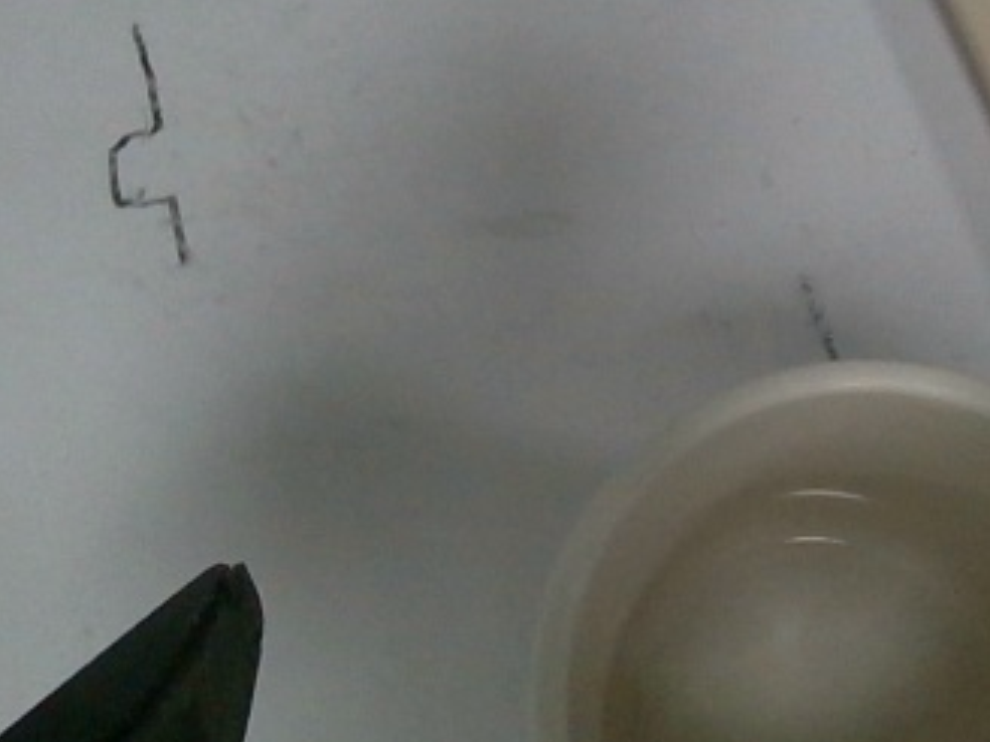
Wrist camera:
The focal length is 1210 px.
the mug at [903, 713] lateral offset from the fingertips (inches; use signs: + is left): -2
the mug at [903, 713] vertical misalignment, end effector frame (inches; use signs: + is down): 5
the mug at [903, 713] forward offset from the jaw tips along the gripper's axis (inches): 3
